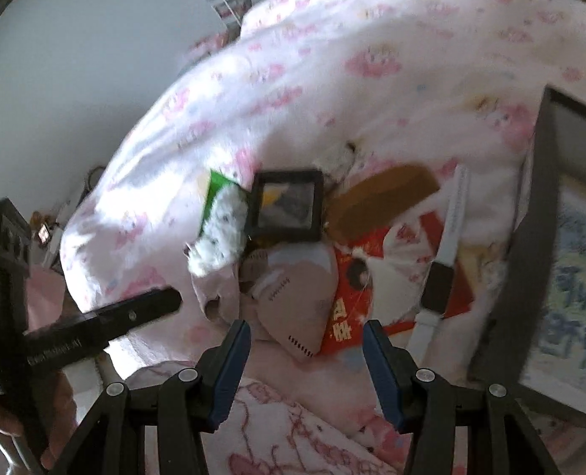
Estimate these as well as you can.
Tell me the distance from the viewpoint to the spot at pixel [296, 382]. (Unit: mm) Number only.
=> 186
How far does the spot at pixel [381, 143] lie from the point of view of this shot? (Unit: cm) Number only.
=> 26.4
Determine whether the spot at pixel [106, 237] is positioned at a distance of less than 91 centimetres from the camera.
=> yep
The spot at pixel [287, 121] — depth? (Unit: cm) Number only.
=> 34.1
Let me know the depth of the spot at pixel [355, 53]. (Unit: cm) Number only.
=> 35.0
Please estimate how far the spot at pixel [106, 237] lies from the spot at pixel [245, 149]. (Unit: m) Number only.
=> 0.319
